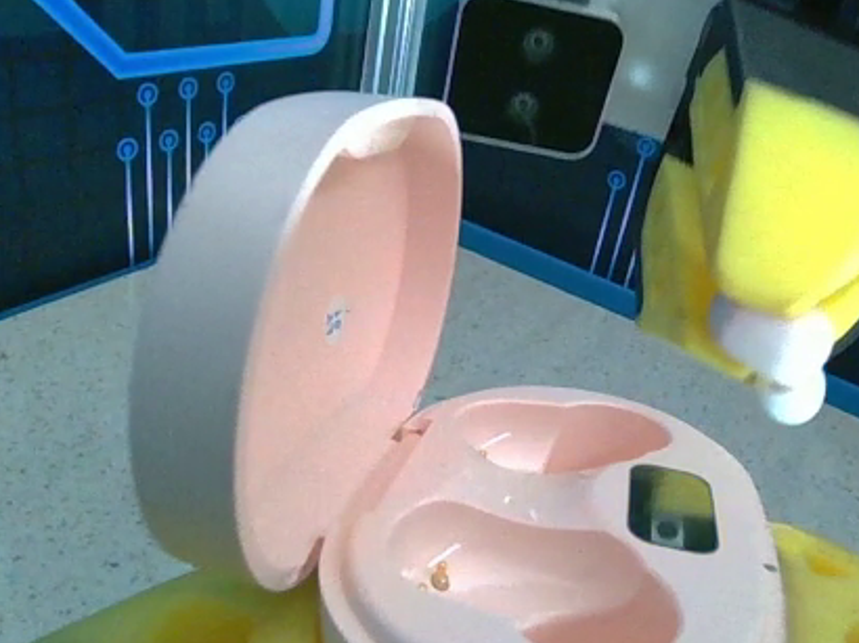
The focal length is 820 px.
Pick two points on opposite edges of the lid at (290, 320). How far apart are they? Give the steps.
Physical size ≈ 3.7 cm
Edge pixels: (236, 572), (339, 93)
Size in pixels = √((339 − 236)² + (572 − 93)²) = 490 px
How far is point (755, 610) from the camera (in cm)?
6.5
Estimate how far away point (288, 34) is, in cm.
69.6
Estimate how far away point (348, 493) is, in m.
0.077
